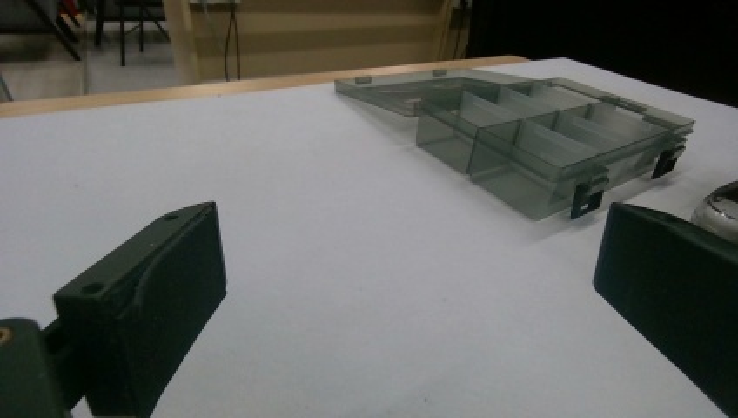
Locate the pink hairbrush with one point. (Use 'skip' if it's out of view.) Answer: skip
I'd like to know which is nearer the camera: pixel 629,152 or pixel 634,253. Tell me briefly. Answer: That would be pixel 634,253.
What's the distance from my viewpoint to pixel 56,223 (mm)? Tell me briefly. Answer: 201 mm, roughly.
